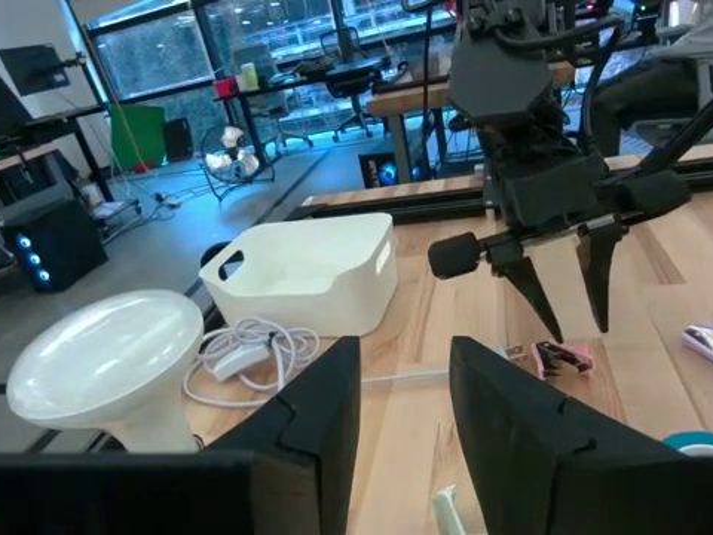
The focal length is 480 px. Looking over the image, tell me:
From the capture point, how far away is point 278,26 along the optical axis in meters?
4.05

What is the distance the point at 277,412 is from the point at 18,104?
4116 millimetres

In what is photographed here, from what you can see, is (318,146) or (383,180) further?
(318,146)

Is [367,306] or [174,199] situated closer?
[367,306]

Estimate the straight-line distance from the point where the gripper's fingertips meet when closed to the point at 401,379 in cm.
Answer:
32.0

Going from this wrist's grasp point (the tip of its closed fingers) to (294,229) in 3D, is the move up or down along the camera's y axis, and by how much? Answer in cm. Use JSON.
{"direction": "up", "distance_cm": 6.7}

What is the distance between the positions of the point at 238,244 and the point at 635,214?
0.42 m

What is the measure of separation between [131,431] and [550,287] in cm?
31.4

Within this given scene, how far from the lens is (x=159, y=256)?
10.428 ft

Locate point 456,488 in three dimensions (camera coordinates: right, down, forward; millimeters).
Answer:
(66, 144, 311)

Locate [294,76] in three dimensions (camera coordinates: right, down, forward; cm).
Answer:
(-48.7, -151.0, 382.1)

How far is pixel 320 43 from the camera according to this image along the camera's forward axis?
407.7 centimetres

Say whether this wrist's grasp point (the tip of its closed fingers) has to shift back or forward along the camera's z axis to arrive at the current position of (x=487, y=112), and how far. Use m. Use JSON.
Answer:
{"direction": "forward", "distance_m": 0.194}

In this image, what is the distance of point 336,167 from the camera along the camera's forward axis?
3962 millimetres

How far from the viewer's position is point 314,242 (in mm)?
595

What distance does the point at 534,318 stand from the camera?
45.1 centimetres

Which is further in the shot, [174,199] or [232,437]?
[174,199]

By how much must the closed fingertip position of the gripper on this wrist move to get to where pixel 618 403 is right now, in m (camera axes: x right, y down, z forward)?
(0.178, 0.078, 0.232)

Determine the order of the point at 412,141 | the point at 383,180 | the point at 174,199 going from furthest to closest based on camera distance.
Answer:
the point at 174,199
the point at 383,180
the point at 412,141

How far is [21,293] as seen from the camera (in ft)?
10.50

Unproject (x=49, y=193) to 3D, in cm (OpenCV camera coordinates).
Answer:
(-214.9, -51.5, 338.1)

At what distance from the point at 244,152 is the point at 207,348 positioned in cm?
382.8

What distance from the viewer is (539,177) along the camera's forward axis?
31.9 centimetres

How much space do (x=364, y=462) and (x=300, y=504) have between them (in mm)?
321

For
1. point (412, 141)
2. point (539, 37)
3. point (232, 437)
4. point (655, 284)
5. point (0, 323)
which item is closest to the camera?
point (232, 437)

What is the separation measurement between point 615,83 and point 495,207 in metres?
1.84

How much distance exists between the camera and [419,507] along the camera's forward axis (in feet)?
1.00
